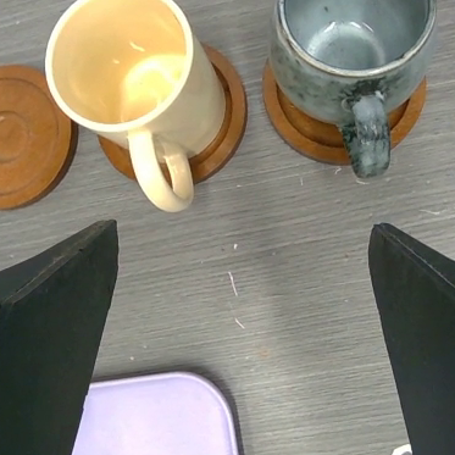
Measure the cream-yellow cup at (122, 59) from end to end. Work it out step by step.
True size: about 11.4 cm
Edge pixels: (71, 7), (205, 145)
Size in pixels = sqrt((205 - 71)^2 + (145 - 7)^2) = 192 px
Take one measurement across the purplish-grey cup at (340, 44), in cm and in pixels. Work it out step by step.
True size: about 8.5 cm
Edge pixels: (274, 18), (422, 77)
Size in pixels = sqrt((422 - 274)^2 + (77 - 18)^2) = 159 px
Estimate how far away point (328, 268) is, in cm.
31.5
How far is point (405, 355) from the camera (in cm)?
11.6
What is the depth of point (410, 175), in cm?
31.8
